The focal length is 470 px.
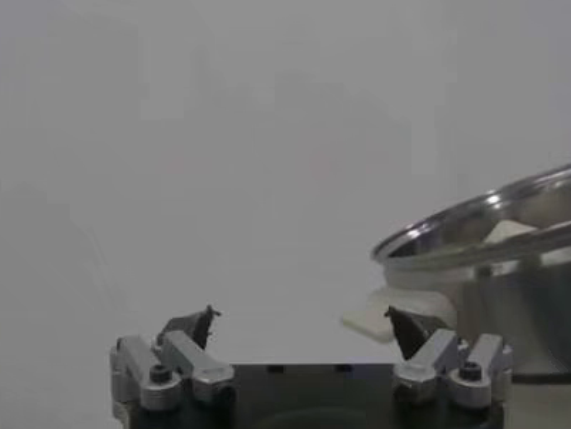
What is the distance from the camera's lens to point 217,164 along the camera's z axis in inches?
25.96

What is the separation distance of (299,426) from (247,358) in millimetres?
552

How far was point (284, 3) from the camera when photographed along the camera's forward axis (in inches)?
26.07

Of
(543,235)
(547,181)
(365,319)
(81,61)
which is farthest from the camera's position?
(81,61)

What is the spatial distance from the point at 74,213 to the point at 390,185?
1.469 ft

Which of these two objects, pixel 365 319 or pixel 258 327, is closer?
pixel 365 319

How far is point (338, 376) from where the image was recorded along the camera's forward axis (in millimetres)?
169

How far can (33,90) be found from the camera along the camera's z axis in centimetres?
63.8

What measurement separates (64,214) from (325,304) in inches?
15.24

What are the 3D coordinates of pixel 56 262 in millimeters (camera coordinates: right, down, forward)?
(-319, 67, 644)

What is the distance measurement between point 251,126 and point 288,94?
0.227 ft

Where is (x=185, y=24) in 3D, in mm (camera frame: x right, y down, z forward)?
(-141, -266, 653)

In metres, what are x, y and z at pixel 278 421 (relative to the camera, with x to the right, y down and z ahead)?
(-0.002, 0.062, 0.140)

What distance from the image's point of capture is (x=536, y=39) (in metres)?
0.69

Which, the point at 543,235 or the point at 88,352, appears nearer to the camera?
the point at 543,235

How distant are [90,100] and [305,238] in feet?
1.17

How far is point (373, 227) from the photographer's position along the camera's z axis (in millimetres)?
678

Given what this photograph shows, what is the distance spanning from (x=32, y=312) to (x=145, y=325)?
158 millimetres

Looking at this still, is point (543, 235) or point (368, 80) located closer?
point (543, 235)

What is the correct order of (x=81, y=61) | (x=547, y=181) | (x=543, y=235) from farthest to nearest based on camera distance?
(x=81, y=61)
(x=547, y=181)
(x=543, y=235)

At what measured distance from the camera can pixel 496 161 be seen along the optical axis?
2.255 ft

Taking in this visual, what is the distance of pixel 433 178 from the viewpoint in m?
0.68

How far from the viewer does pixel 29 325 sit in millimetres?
643
